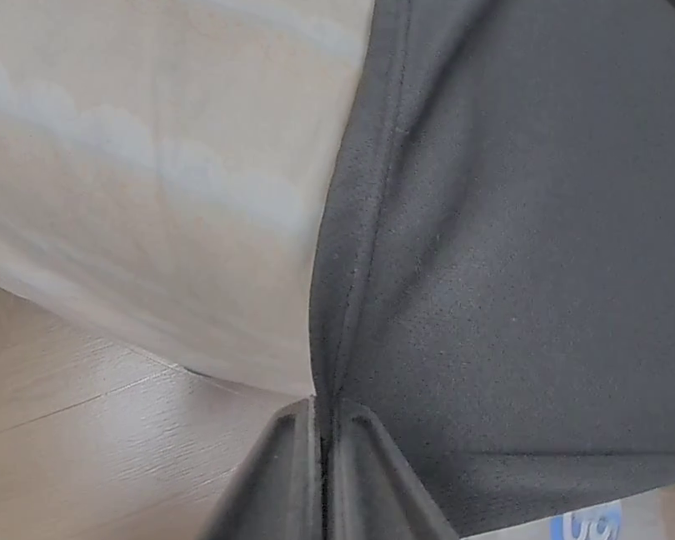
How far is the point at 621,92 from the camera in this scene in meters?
0.211

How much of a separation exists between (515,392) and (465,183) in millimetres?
78

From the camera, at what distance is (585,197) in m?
0.180

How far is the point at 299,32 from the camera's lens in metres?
0.157

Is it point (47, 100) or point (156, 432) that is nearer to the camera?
point (47, 100)

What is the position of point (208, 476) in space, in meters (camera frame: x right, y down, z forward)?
(-0.152, 0.253, 0.502)

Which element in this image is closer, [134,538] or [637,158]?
[637,158]

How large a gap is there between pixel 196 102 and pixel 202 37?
2.9 centimetres

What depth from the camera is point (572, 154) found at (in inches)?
7.23

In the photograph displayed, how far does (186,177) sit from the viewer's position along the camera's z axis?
5.36 inches

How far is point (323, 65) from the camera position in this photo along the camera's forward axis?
0.156m

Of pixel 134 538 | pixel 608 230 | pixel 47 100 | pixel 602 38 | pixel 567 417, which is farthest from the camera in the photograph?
pixel 134 538

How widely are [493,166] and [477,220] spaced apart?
2.7cm

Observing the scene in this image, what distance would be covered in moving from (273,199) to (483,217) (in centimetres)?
7.9

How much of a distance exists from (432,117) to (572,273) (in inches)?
3.39

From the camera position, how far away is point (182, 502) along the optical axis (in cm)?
48.4

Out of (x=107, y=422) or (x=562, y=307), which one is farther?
(x=107, y=422)

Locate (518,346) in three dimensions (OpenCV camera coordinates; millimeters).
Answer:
(65, 29, 153)

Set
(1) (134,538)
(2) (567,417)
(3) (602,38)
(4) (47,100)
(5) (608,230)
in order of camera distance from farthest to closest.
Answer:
(1) (134,538) → (3) (602,38) → (5) (608,230) → (2) (567,417) → (4) (47,100)

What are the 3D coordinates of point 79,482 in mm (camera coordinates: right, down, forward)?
(-294, 259, 447)

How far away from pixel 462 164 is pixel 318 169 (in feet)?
0.184

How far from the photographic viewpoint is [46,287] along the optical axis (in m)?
0.225

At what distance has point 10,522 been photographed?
404 millimetres
